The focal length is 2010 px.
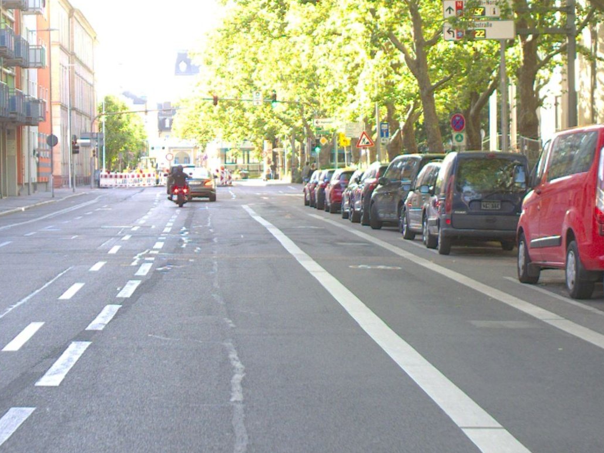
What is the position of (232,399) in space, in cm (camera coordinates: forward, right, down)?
(1237, -43, 105)

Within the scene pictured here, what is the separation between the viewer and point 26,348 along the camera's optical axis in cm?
1544

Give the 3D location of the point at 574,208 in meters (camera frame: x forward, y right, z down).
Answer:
(24.04, 3.23, -0.22)

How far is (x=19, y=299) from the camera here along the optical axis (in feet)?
66.3

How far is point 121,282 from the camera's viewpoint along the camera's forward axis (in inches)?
899

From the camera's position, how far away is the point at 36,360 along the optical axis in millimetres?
14449

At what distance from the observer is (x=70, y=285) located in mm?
22001

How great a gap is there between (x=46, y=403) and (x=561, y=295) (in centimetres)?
1058

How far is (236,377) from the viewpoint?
13585 mm

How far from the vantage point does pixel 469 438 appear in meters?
10.8

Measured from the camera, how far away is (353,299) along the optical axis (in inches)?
803

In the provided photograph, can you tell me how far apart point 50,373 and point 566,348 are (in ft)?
14.4

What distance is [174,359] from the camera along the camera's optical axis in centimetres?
1467

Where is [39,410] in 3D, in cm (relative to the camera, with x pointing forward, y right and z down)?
(1185, -155, 108)

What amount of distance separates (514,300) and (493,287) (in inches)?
79.5
